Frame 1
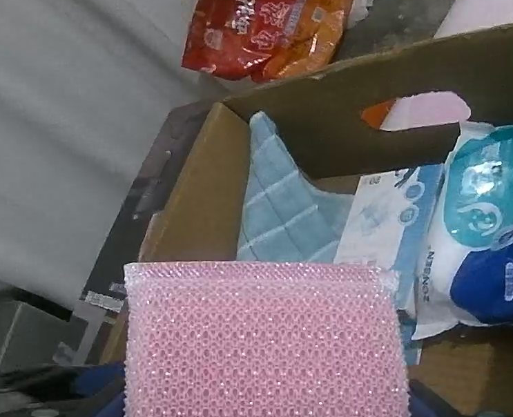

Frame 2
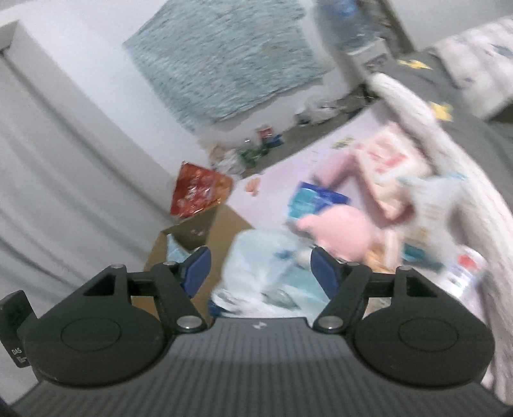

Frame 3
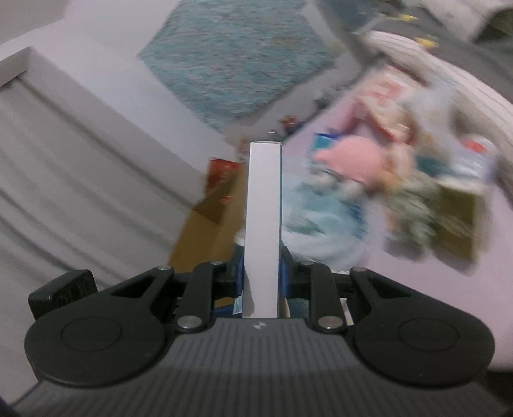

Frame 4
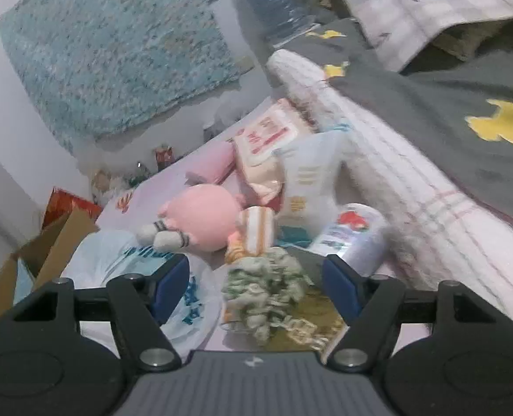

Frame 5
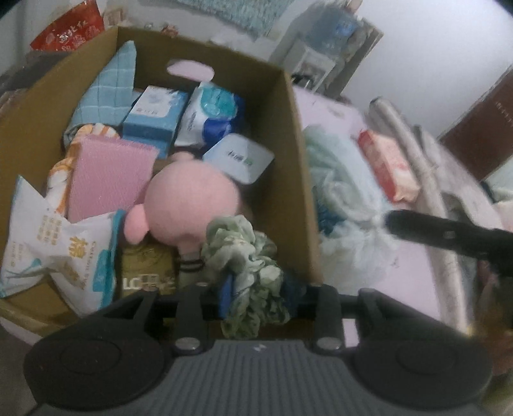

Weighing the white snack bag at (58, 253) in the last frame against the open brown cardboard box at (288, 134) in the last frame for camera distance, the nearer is the white snack bag.
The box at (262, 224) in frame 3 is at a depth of 0.12 m.
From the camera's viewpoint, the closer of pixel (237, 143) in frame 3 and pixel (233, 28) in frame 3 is pixel (233, 28) in frame 3.
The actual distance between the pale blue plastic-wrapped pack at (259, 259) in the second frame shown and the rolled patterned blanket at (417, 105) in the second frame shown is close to 0.37 m.
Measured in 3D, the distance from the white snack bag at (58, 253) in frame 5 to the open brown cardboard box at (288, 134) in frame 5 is 0.25 m.
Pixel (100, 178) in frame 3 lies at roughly 1.44 m from the camera.
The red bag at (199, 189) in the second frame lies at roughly 1.72 m from the camera.
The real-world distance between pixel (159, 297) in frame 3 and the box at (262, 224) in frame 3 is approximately 0.06 m.
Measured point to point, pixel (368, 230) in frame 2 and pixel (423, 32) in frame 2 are 1.78 m apart.
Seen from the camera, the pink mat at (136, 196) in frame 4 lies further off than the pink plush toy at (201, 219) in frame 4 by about 0.35 m.
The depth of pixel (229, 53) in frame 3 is 1.61 m.
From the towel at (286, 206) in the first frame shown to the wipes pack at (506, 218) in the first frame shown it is 0.16 m.
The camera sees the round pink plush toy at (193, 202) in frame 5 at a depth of 0.20 m.
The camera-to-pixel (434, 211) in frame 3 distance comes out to 0.18 m.
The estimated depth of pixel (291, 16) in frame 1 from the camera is 1.37 m.
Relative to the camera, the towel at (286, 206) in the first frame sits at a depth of 0.36 m.
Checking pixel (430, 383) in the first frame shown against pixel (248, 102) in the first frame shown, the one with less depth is pixel (430, 383) in the first frame shown.
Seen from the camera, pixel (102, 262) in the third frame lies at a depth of 1.22 m.
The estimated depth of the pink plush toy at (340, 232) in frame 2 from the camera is 0.32 m.
